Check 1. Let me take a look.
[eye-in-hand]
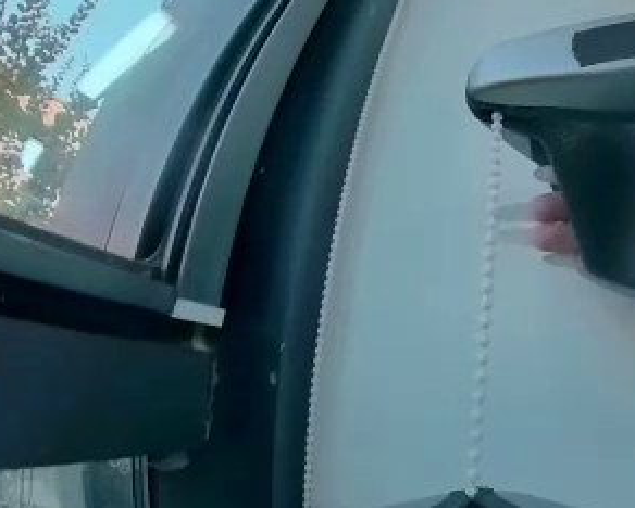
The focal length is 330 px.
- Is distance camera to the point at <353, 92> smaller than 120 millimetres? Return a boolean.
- False
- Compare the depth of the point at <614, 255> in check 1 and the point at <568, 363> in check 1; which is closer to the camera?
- The point at <614, 255> in check 1
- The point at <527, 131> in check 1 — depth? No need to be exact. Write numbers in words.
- One hundred twenty-one millimetres
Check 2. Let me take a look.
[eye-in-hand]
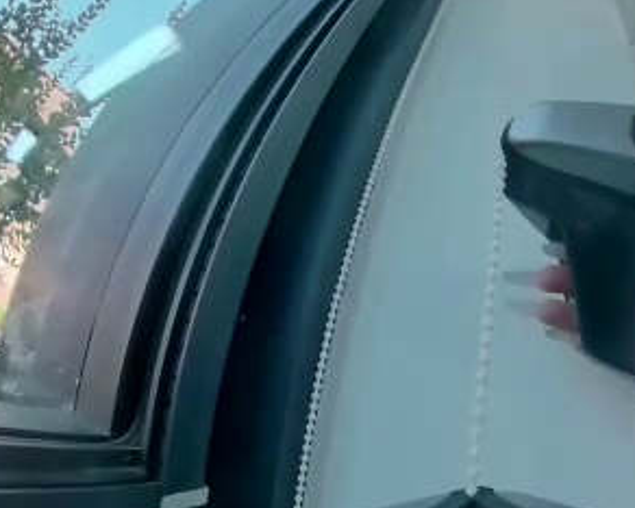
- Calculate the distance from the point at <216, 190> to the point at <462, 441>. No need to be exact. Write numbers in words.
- Two hundred ten millimetres
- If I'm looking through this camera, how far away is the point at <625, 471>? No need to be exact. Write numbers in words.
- Ninety-three millimetres
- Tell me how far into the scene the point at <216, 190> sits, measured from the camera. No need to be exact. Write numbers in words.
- Two hundred nineteen millimetres
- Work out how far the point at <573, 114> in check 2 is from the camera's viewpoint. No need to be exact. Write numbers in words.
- Ninety-seven millimetres
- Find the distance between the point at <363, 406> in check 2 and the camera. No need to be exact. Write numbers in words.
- One hundred ninety-two millimetres
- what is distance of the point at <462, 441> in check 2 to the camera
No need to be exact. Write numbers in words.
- One hundred fifty-two millimetres
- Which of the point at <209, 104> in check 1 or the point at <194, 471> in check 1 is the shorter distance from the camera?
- The point at <194, 471> in check 1
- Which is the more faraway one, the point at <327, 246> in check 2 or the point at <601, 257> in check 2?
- The point at <327, 246> in check 2
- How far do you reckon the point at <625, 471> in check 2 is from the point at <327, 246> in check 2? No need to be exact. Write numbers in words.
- Two hundred twenty-eight millimetres
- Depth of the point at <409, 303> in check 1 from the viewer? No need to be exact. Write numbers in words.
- One hundred ninety millimetres
